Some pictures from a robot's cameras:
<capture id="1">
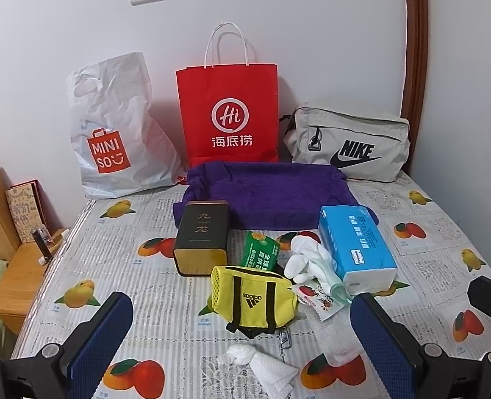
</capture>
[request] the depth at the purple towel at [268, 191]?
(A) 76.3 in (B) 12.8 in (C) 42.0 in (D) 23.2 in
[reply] (D) 23.2 in
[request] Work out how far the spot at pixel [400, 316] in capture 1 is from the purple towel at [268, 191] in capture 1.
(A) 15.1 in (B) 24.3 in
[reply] (A) 15.1 in
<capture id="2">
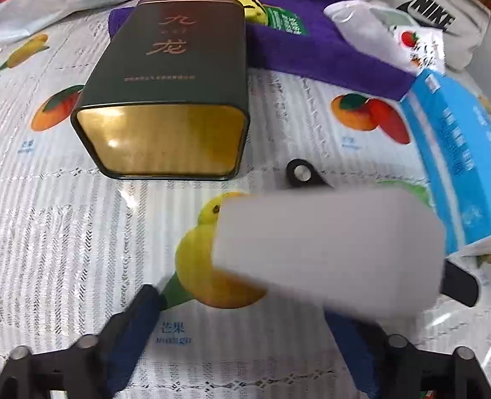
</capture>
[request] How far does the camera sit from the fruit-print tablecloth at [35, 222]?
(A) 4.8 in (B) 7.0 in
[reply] (A) 4.8 in
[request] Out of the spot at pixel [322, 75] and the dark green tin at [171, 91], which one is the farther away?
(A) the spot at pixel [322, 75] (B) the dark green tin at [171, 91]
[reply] (A) the spot at pixel [322, 75]
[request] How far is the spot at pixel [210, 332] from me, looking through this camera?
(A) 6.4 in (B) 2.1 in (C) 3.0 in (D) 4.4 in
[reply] (D) 4.4 in
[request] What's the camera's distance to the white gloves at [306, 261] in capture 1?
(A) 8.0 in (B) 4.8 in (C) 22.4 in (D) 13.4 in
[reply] (D) 13.4 in
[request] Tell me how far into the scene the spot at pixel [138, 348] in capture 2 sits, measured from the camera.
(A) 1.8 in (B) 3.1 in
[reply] (B) 3.1 in
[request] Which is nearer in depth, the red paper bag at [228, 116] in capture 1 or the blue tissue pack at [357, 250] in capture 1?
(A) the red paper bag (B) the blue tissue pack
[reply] (B) the blue tissue pack
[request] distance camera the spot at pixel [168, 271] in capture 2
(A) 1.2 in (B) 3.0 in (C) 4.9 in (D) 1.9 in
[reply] (C) 4.9 in
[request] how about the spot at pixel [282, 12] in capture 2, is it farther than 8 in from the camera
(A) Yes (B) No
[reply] (A) Yes
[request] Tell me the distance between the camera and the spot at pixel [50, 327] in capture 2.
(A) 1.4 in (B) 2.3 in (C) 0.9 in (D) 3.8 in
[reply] (D) 3.8 in
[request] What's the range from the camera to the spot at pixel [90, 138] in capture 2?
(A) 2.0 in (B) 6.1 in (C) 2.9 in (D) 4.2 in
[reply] (D) 4.2 in
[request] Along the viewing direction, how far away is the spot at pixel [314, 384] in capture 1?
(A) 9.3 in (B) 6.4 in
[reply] (A) 9.3 in
